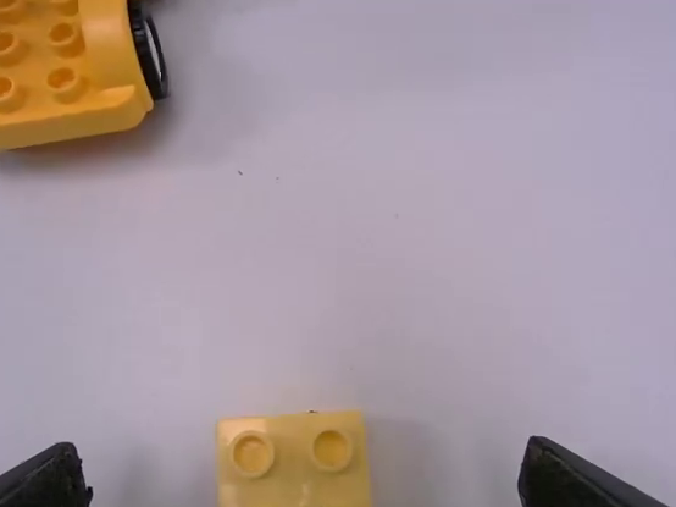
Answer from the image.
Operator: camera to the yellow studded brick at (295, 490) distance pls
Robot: 10 centimetres
